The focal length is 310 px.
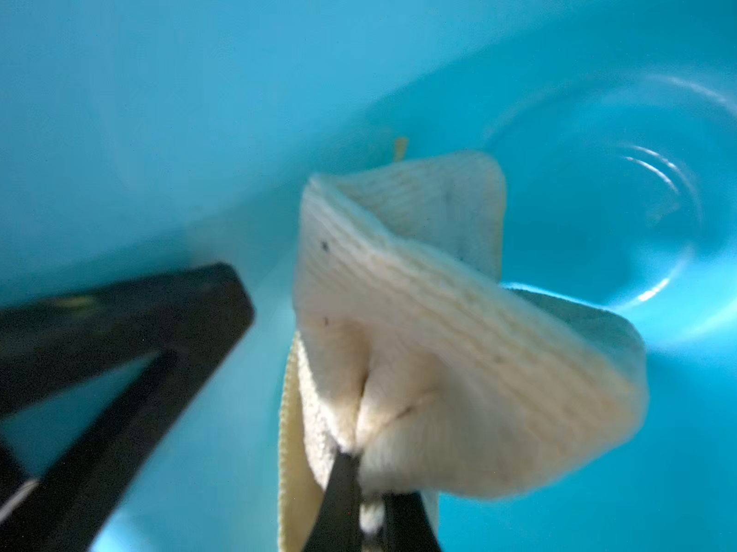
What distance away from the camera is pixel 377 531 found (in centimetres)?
6.8

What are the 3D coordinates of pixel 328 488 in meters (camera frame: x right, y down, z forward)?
(-0.009, 0.046, 0.072)

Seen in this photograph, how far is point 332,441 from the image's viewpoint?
0.285 feet

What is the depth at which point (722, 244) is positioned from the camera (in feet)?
0.461

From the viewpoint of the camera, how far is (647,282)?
0.521 ft

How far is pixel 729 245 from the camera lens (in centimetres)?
13.9

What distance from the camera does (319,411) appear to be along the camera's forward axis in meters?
0.089

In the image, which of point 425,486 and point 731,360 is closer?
point 425,486

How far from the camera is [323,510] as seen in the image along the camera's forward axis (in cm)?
6.6

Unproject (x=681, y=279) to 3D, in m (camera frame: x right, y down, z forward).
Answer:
(0.155, 0.002, 0.152)

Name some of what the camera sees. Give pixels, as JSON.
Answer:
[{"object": "cloth", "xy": [425, 334]}]

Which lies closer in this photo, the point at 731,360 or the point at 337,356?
the point at 337,356

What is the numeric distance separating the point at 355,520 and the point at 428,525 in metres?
0.015

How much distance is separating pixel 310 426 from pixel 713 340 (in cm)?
19.3

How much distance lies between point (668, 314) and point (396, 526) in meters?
0.176

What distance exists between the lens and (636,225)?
0.506ft

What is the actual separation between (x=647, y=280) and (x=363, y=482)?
173 millimetres
